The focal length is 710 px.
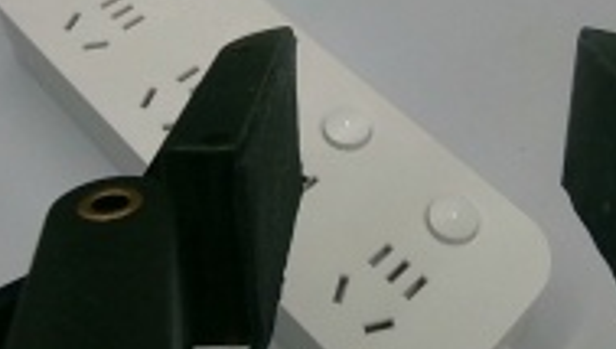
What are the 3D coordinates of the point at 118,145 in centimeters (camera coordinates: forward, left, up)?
(22.1, 5.6, 0.9)

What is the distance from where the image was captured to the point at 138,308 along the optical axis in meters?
0.065

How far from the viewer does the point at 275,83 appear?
3.87 inches

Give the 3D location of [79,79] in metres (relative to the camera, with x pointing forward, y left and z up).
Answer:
(0.224, 0.069, 0.029)

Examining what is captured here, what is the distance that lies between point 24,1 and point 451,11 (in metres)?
0.157

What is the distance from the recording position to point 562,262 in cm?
22.2

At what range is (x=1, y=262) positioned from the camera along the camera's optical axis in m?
0.230

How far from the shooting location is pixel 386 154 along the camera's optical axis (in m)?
0.209

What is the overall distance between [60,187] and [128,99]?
0.044 meters

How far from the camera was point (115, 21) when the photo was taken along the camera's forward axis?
0.777 ft

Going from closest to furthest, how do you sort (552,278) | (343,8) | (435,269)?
(435,269) < (552,278) < (343,8)

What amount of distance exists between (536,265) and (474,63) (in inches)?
4.02

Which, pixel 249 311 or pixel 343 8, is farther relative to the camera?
pixel 343 8

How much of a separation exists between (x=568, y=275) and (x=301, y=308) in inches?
3.57

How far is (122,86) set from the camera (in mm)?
223

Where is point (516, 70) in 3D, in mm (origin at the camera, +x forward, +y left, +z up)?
(264, -81, 40)

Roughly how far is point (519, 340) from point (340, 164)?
0.247ft

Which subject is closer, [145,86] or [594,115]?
[594,115]

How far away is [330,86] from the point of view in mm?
222

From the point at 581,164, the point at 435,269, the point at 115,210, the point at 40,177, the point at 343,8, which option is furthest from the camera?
the point at 343,8

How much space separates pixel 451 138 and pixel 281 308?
9.6 cm

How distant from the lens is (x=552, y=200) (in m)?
0.234
